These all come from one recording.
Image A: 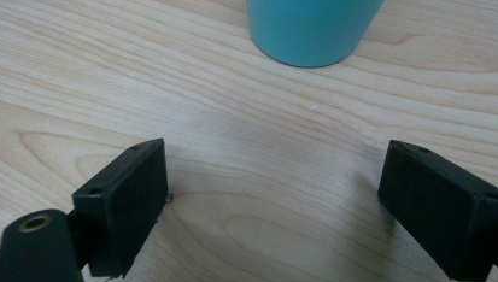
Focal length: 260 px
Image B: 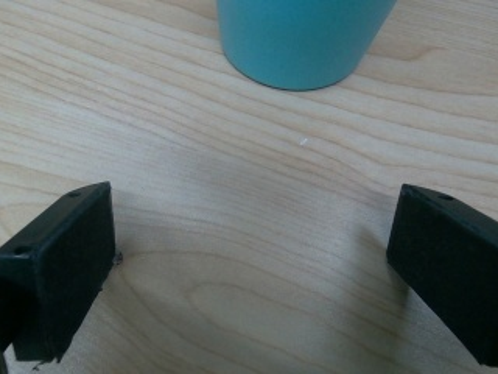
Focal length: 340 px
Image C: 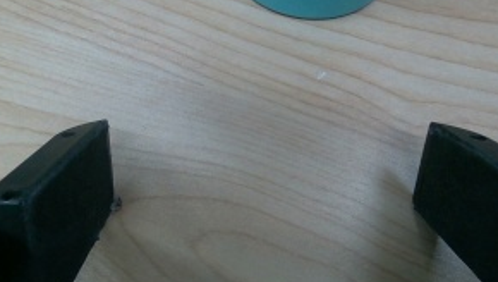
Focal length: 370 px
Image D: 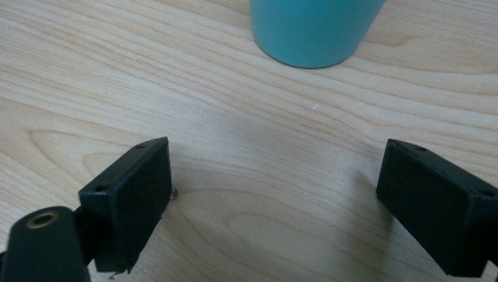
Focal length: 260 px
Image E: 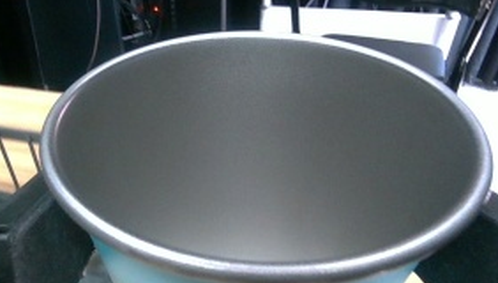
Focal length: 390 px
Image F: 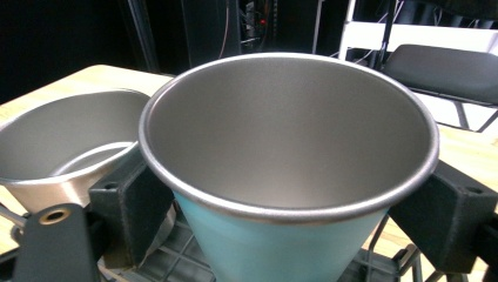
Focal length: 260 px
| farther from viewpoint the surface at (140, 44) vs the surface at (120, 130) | the surface at (140, 44) |
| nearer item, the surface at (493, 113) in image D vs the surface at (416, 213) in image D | the surface at (416, 213) in image D |
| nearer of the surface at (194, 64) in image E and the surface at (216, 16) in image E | the surface at (194, 64) in image E |
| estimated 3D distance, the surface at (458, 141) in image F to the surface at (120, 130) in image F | 14 inches |
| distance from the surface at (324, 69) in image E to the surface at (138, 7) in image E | 77 inches |
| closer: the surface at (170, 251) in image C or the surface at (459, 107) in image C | the surface at (170, 251) in image C |
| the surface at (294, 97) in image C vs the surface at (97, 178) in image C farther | the surface at (294, 97) in image C |
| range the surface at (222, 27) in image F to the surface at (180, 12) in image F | 9 inches |
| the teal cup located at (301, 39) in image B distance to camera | 4 inches |
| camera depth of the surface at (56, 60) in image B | 5 inches |
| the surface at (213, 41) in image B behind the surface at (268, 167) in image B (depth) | 1 inch |
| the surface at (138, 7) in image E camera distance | 74 inches |
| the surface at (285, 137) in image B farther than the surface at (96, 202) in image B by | 2 inches |
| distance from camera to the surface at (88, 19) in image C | 5 inches |
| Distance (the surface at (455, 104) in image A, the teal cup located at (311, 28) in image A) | 3 inches |
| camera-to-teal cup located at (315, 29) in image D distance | 4 inches |
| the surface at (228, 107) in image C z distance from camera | 4 inches |
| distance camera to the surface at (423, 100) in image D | 5 inches |
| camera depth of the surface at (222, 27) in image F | 52 inches |
